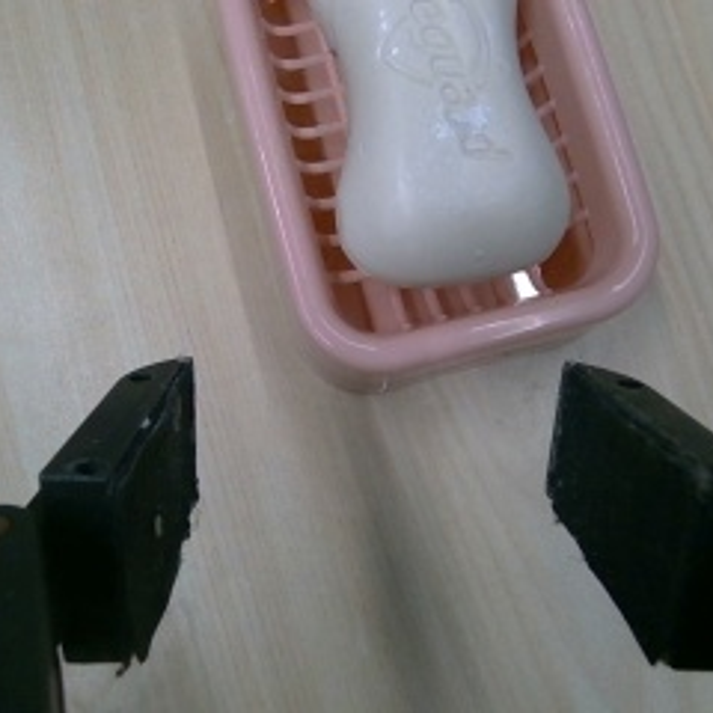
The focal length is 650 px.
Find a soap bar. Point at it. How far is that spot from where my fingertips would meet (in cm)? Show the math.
Where the fingertips would meet: at (361, 393), depth ≈ 11.2 cm
Soap bar: at (453, 197), depth ≈ 13.2 cm
Forward = object depth - fingertip depth = 13.2 - 11.2 = 2.0 cm
Right of the fingertips ≈ 2.0 cm
Down from the fingertips ≈ -3.9 cm
Distance = sqrt(forward^2 + right^2 + down^2) = sqrt(2.0^2 + 2.0^2 + (-3.9)^2) = 4.8 cm
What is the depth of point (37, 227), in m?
0.180
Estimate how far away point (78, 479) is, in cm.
6.7
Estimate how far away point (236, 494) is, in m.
0.171
